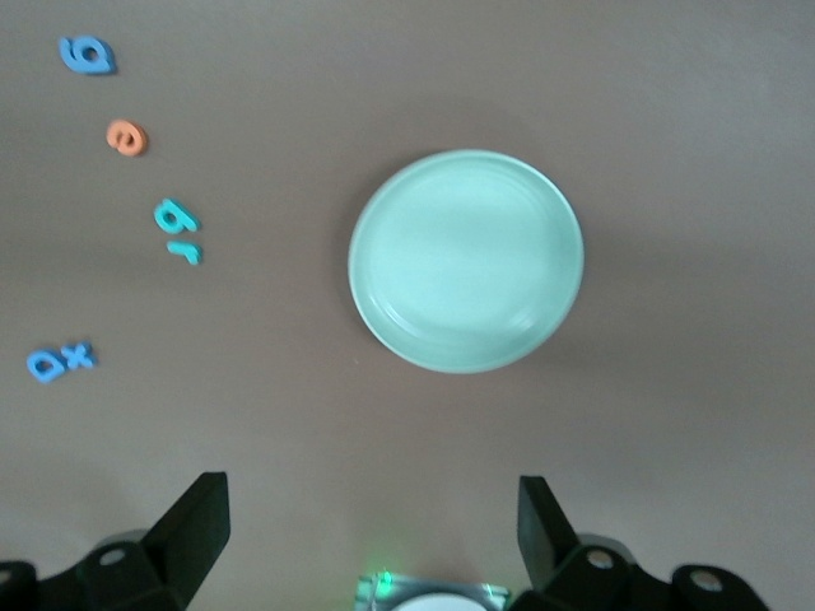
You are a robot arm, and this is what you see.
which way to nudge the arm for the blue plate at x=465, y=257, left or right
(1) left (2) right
2
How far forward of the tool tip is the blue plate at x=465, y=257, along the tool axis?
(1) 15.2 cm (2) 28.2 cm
2
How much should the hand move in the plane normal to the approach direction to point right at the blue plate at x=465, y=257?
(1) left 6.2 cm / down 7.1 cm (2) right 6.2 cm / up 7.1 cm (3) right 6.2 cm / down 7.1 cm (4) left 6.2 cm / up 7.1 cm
2
